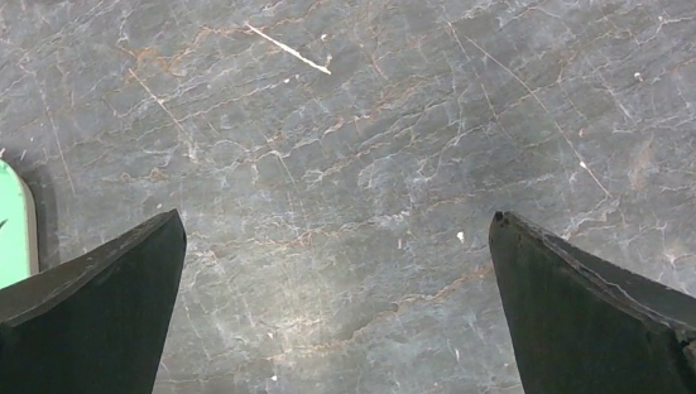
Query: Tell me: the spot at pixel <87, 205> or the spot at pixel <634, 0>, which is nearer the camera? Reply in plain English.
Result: The spot at pixel <634, 0> is nearer the lens.
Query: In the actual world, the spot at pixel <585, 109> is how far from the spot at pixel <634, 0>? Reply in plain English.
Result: They're about 6.3cm apart.
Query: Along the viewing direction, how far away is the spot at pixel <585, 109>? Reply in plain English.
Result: Depth: 28.3cm.
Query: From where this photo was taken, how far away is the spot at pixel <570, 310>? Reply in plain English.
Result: Somewhere near 10.0cm.
